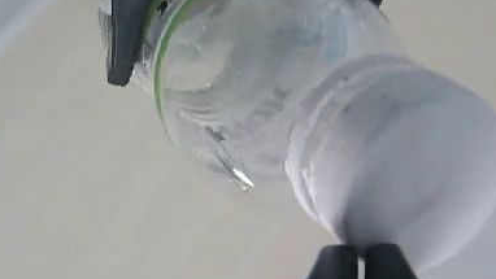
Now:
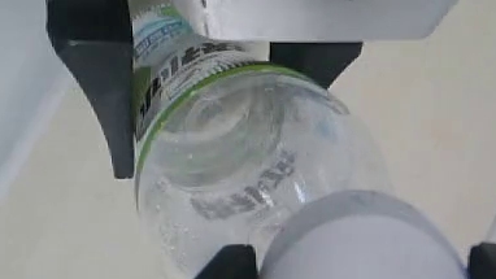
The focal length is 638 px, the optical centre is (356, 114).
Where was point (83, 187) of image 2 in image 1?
[56, 88]
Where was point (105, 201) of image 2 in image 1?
[74, 108]
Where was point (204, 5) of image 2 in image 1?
moved
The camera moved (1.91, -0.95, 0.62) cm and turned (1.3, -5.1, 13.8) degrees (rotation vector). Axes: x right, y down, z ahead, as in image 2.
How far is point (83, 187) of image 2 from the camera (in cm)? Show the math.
Same point in image 1: (56, 88)
Lens distortion: small
With the camera's turn undone = (56, 88) rotated by (-1.3, 5.1, -13.8) degrees = (126, 166)
Disparity in x = 126 − 83 = 43 px
Pixels from centre = 126 − 356 = -230 px
Depth = (focal length × move right − pixels from centre × move ahead) / disparity = (638 × 1.91 − (-230) × 0.62) / 43 = (1218.58 − (-142.6)) / 43 = 1361.18 / 43 = 31.7 cm
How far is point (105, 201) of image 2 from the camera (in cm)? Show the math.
Same point in image 1: (74, 108)
Lens distortion: small
With the camera's turn undone = (74, 108) rotated by (-1.3, 5.1, -13.8) degrees = (147, 181)
Disparity in x = 147 − 105 = 42 px
Pixels from centre = 147 − 356 = -209 px
Depth = (focal length × move right − pixels from centre × move ahead) / disparity = (638 × 1.91 − (-209) × 0.62) / 42 = (1218.58 − (-129.58)) / 42 = 1348.16 / 42 = 32.1 cm
